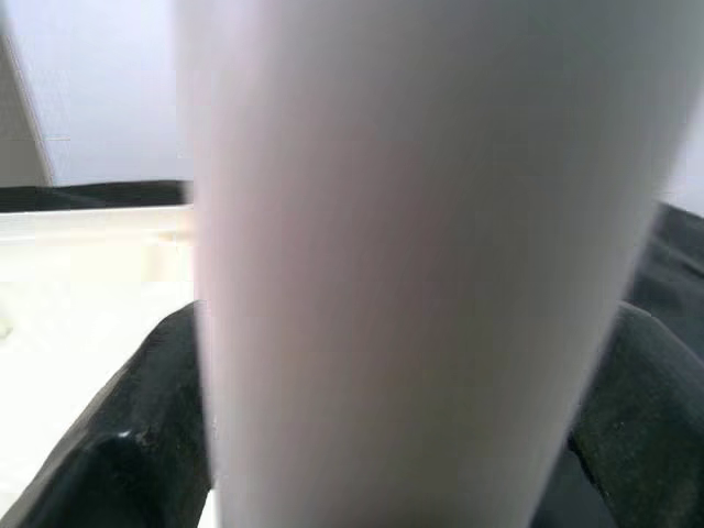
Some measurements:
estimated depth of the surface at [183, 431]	6.3 centimetres
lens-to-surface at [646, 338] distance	6.5 centimetres
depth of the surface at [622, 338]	6.6 centimetres
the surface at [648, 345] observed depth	6.4 centimetres
